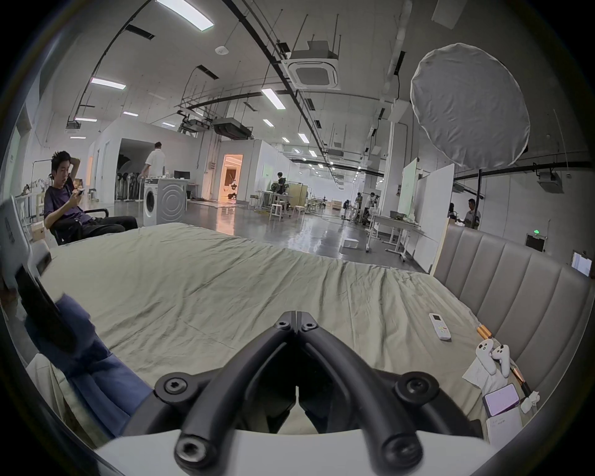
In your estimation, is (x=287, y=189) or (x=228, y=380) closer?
(x=228, y=380)

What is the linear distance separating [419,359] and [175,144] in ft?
28.082

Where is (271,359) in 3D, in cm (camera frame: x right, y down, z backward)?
(-1.2, 5.3, -6.5)

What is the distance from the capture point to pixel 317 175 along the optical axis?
723.4cm

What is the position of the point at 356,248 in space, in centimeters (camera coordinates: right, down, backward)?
(117.6, 20.2, -340.0)

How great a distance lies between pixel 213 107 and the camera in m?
5.594

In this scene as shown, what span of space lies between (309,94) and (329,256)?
20.906 feet

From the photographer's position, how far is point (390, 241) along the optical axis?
13.959 ft

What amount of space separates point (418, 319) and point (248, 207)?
21.762 feet

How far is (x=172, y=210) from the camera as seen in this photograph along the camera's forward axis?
7.537 feet

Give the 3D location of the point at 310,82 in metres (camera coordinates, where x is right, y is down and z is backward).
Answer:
(0.270, -3.206, -2.692)

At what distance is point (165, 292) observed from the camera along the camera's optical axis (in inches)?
16.04

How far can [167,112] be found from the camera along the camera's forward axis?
4609mm

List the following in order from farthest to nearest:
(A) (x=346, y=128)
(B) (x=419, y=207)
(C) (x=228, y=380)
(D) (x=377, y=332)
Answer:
(A) (x=346, y=128) > (B) (x=419, y=207) > (D) (x=377, y=332) > (C) (x=228, y=380)

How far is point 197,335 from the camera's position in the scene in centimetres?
30.8

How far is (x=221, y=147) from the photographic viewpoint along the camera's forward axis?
23.023 feet

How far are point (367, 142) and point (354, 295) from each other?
26.562 feet

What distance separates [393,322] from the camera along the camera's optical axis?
0.455 m

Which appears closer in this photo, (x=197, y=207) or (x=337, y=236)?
(x=337, y=236)

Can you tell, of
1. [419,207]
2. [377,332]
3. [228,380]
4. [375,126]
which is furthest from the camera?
[375,126]

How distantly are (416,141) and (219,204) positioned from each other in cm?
777.5

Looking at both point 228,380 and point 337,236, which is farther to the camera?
point 337,236

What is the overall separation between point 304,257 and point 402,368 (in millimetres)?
709
